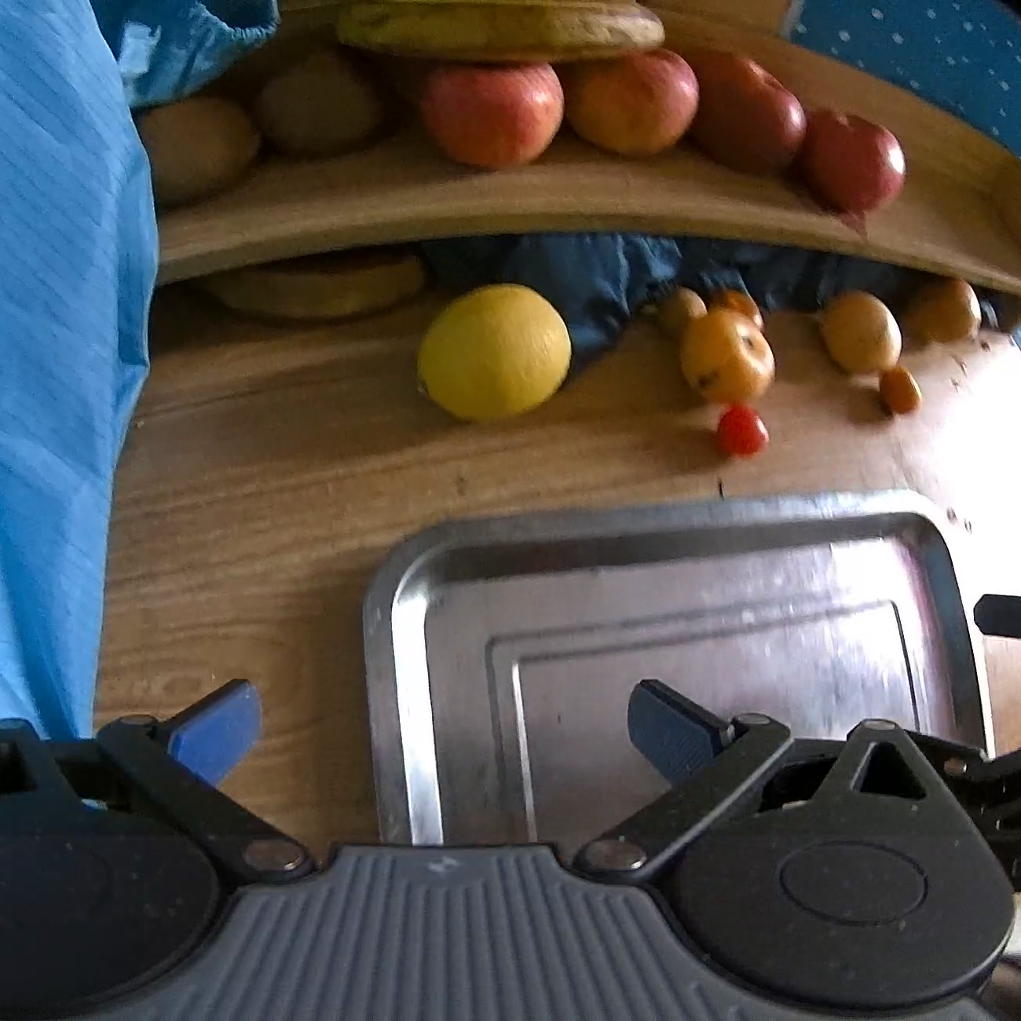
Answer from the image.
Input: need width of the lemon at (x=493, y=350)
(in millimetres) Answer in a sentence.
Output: To fit around the lemon at (x=493, y=350), the fingers should spread 63 millimetres.
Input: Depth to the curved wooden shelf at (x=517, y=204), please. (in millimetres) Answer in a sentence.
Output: From the viewpoint of this photo, the curved wooden shelf at (x=517, y=204) is 216 millimetres away.
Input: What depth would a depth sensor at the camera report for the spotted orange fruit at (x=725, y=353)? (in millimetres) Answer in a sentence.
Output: From where the picture was taken, the spotted orange fruit at (x=725, y=353) is about 226 millimetres away.
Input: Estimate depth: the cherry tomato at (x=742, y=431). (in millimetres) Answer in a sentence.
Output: In this image, the depth of the cherry tomato at (x=742, y=431) is roughly 234 millimetres.
